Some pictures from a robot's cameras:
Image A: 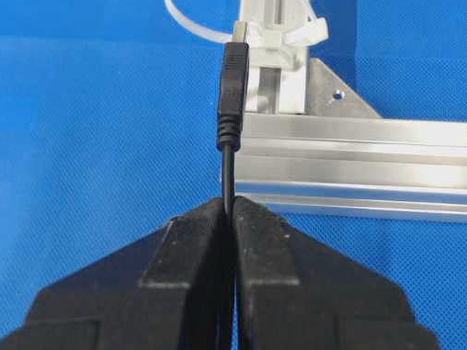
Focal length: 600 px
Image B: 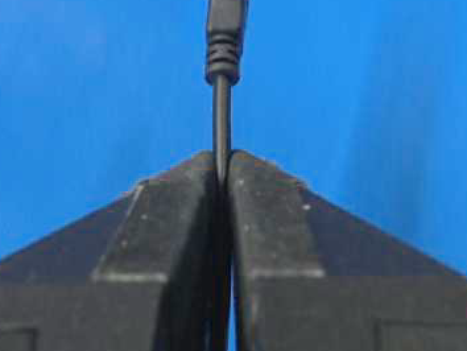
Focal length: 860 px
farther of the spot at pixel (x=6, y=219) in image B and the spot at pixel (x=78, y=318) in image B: the spot at pixel (x=6, y=219) in image B
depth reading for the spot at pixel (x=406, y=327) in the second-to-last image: 71 mm
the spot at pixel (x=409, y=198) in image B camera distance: 232 mm
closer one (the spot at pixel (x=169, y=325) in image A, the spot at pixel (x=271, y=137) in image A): the spot at pixel (x=169, y=325) in image A
